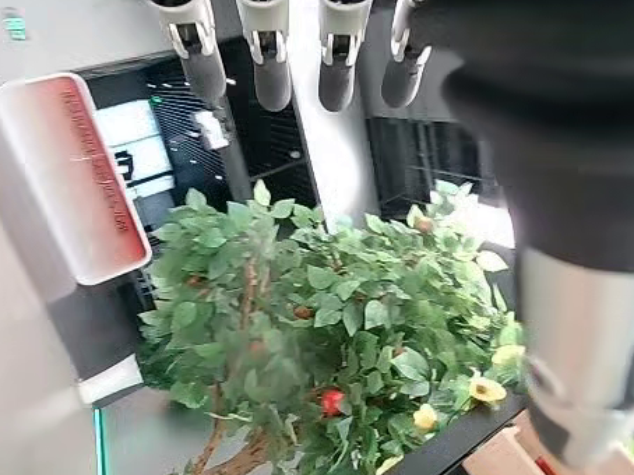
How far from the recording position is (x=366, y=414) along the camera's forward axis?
3.190 feet

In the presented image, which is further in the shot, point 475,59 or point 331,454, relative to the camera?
point 331,454

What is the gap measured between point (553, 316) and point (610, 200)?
1.56 inches

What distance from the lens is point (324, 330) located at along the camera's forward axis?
111.9cm

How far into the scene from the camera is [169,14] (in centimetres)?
13.3

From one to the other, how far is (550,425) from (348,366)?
3.034ft

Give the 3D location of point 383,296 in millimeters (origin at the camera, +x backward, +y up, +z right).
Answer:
(-1125, -153, 172)

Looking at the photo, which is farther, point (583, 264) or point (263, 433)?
point (263, 433)

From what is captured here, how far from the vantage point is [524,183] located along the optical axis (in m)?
0.08

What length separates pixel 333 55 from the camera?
0.20 meters

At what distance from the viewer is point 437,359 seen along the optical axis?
3.378 feet

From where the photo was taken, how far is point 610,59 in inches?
2.45

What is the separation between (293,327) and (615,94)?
1.12 metres

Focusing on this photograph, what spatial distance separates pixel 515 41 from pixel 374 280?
43.68 inches

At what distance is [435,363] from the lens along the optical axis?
1026mm

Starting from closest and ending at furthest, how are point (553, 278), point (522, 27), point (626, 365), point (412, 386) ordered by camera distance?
point (522, 27) < point (553, 278) < point (626, 365) < point (412, 386)

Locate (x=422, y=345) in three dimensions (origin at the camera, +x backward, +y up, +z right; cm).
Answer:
(-105.2, -26.1, 25.4)
